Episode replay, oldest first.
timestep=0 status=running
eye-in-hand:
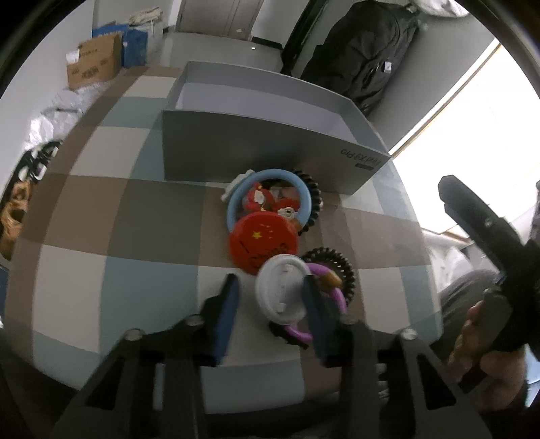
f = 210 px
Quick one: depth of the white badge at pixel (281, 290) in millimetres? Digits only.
112

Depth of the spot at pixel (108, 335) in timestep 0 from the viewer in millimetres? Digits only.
83

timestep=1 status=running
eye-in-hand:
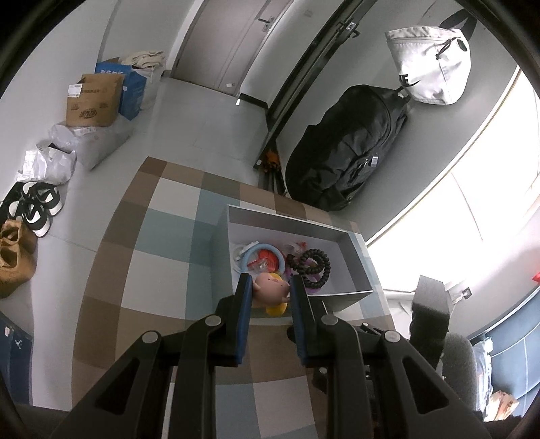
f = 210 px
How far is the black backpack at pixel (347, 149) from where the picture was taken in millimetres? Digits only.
479

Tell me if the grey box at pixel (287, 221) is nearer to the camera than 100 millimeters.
nope

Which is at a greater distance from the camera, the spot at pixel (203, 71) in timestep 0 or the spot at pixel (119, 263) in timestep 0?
spot at pixel (203, 71) in timestep 0

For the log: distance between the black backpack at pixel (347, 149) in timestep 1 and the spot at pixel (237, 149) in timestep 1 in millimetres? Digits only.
954

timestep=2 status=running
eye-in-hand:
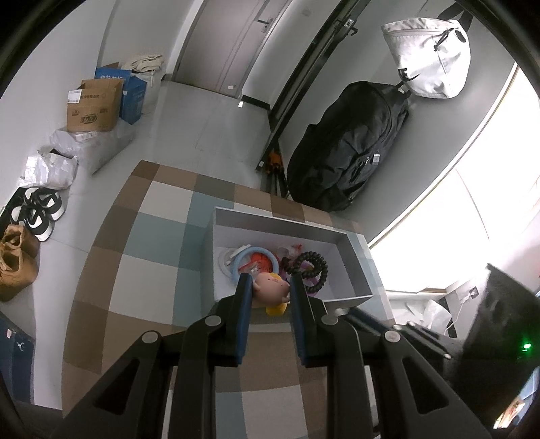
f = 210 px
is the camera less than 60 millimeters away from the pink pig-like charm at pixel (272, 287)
nope

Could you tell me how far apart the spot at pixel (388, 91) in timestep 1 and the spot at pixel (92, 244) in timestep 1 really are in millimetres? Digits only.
1040

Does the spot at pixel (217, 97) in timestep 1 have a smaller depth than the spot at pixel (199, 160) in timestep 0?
nope

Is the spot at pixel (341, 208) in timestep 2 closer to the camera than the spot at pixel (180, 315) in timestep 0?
nope

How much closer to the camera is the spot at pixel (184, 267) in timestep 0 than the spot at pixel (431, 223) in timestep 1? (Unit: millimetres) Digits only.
367

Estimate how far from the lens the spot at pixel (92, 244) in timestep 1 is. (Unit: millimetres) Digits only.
507

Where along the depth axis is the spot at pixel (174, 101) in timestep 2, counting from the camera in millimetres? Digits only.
1403

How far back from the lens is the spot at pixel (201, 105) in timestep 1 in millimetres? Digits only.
1487

